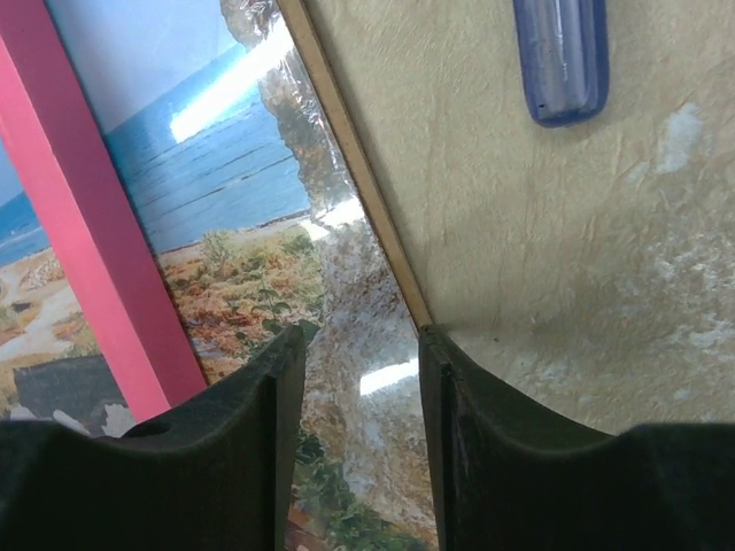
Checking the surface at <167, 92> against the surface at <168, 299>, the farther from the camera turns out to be the surface at <168, 299>.
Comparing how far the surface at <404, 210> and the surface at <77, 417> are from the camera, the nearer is the surface at <404, 210>.
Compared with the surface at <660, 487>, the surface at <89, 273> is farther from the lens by 140mm.
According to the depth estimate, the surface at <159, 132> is 165mm from the camera.
